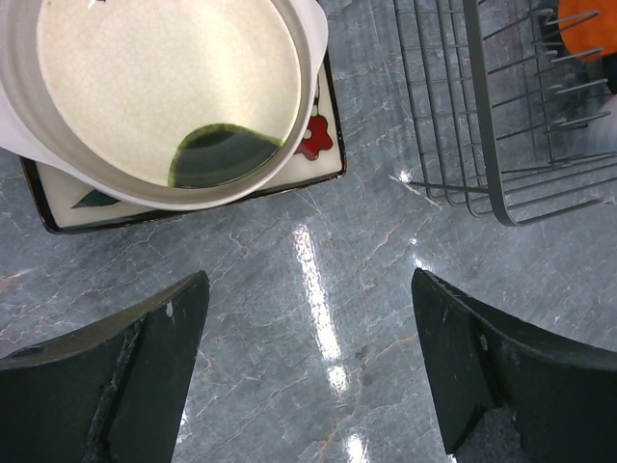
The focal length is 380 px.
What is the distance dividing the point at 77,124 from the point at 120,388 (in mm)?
181

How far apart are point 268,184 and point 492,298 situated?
10.77 inches

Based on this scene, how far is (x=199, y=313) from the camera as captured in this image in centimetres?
13.7

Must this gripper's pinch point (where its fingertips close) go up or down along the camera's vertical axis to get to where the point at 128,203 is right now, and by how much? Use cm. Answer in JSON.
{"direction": "up", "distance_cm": 3.6}

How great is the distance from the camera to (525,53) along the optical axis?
1.336 feet

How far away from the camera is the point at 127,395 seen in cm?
8.4

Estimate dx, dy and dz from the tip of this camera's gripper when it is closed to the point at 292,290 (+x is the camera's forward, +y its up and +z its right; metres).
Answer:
(0.159, -0.028, -0.016)

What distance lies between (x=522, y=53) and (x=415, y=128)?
190 millimetres

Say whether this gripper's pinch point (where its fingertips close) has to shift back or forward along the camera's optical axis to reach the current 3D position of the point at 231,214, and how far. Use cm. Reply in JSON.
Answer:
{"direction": "forward", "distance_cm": 13.7}

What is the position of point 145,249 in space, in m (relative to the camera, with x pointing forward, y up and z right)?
(0.263, -0.011, -0.118)

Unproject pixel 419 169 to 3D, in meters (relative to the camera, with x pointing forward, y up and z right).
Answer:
(0.355, 0.060, 0.099)

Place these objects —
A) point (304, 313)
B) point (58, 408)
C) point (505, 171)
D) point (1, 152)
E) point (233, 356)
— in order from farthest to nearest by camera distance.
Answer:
point (505, 171), point (304, 313), point (233, 356), point (1, 152), point (58, 408)

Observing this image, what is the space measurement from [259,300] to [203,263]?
0.05 metres

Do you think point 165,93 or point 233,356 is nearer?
point 165,93

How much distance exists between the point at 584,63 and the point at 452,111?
0.722 feet

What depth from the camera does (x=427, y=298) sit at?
0.422 feet

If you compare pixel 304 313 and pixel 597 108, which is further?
pixel 597 108

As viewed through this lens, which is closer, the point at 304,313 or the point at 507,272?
the point at 304,313

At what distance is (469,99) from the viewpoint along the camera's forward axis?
377 millimetres

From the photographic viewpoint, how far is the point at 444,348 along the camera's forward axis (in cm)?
11.2

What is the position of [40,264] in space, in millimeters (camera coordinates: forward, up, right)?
(238, -20, -175)

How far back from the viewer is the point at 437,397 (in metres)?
0.12

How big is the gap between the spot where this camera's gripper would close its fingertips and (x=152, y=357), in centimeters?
6.7

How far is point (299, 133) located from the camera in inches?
10.29

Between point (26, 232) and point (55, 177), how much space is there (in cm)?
4.3

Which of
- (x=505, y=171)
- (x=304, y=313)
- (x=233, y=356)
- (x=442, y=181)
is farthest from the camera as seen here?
(x=505, y=171)

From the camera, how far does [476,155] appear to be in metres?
0.38
